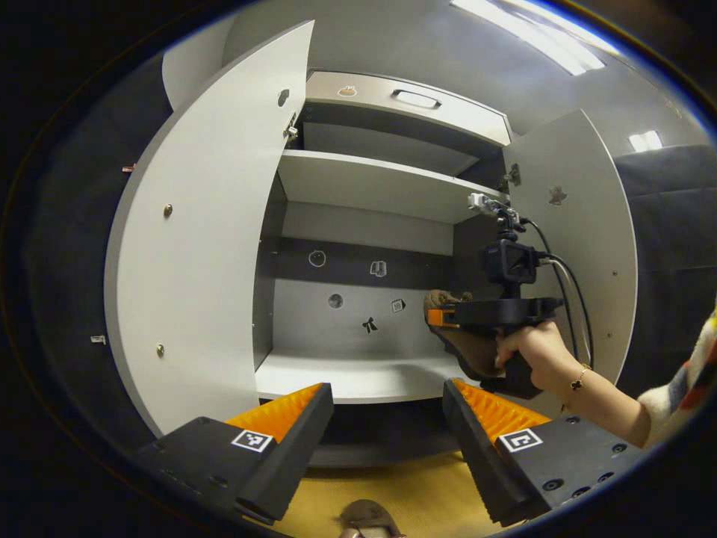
**please estimate depth for pixel (458, 243)
Tell me briefly.**
Roughly 25.7 inches from the viewpoint.

**Give me the range from the camera to pixel (299, 146). Answer in a sentence.**
The depth is 21.4 inches.

**Work out how far pixel (187, 226) is from pixel (470, 104). Tell me briefly.**
Roughly 27.1 inches.

